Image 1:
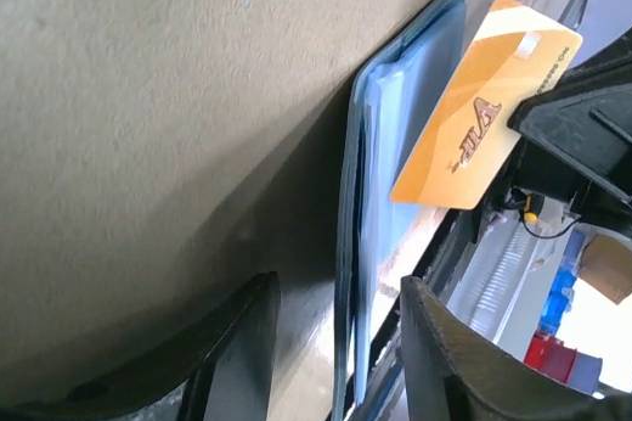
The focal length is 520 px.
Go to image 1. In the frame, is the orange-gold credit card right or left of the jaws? right
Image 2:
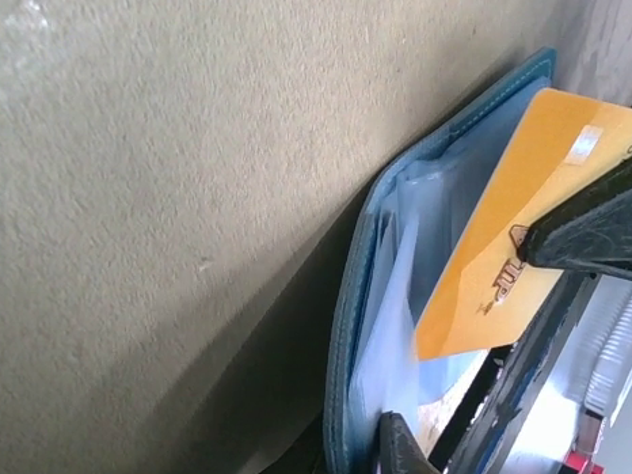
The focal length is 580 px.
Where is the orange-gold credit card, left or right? right
